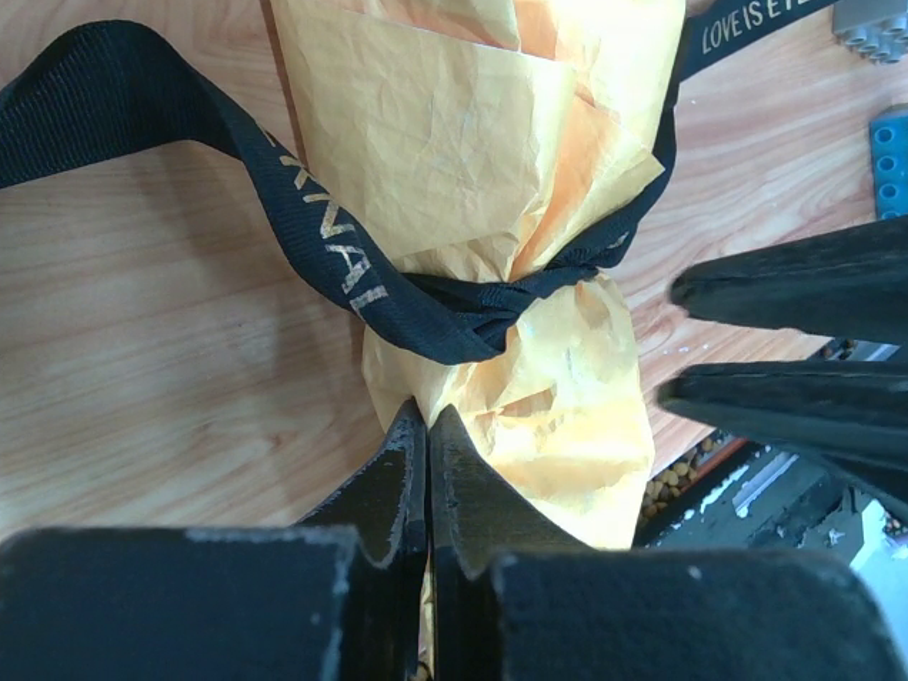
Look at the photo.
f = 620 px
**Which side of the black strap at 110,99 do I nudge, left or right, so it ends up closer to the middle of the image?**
left

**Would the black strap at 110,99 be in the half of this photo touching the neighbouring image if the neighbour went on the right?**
no

